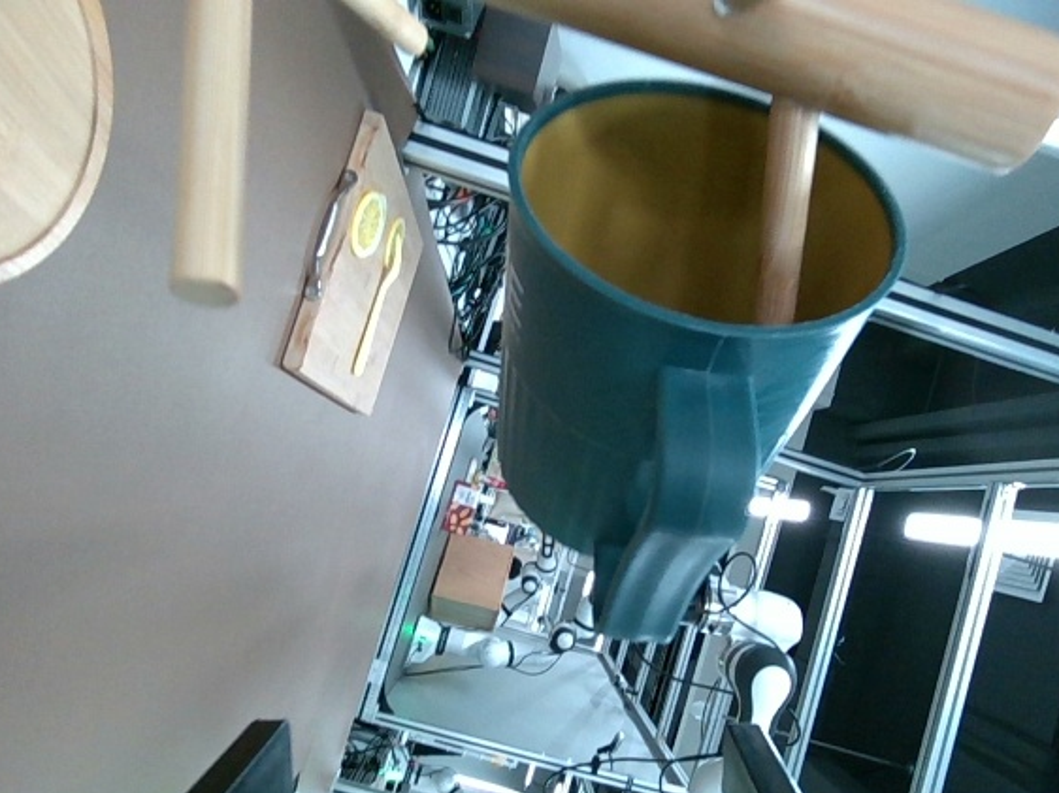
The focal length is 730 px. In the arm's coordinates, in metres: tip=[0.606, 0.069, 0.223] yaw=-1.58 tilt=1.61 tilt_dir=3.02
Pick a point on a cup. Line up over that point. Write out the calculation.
Cup: pixel (651, 405)
Going straight down, the gripper lands: left of the picture
Error right in the picture: about 0.081 m
Error up in the picture: about 0.006 m
Picture right, in the arm's axes = (cos(yaw), sin(yaw)) = (cos(-1.58), sin(-1.58)) = (-0.009, -1.000)
Picture up, in the arm's axes = (-sin(yaw), cos(yaw)) = (1.000, -0.009)
Move = error right * picture right + error up * picture up = 0.081 * (-0.009, -1.000) + 0.006 * (1.000, -0.009) = (0.005, -0.081) m
Goal = tip + move = (0.606, 0.069) + (0.005, -0.081) = (0.611, -0.012) m
Distance to move = sqrt(0.005^2 + (-0.081)^2) = 0.081 m
Lined up already (within 0.02 m)? 0.081 >= 0.02, so no
